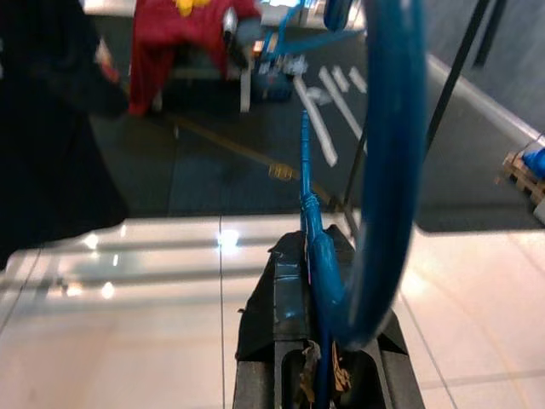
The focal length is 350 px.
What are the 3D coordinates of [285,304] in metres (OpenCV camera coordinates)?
(0.003, 0.021, 0.068)

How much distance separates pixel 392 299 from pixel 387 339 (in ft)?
0.041

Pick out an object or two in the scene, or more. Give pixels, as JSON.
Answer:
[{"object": "blue hanger", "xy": [387, 170]}]

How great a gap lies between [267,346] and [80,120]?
703mm

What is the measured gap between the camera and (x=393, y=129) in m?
0.053

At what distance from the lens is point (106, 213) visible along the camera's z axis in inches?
31.01

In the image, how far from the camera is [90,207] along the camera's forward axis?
0.748 meters

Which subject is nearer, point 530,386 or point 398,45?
point 398,45

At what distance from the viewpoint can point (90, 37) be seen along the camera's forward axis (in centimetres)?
55.9

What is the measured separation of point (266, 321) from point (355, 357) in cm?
1.8

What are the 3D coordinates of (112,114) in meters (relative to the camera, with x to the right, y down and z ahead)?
(-0.292, -0.158, 0.628)

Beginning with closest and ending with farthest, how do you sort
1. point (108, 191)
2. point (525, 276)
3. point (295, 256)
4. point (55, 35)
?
point (295, 256), point (55, 35), point (108, 191), point (525, 276)

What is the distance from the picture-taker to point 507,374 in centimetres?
88.3

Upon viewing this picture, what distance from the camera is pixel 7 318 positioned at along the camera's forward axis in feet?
2.853

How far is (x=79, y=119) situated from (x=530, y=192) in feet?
5.440

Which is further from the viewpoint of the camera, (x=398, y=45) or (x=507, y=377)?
(x=507, y=377)

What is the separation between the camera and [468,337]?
942mm

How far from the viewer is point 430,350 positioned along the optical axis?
90.1 cm
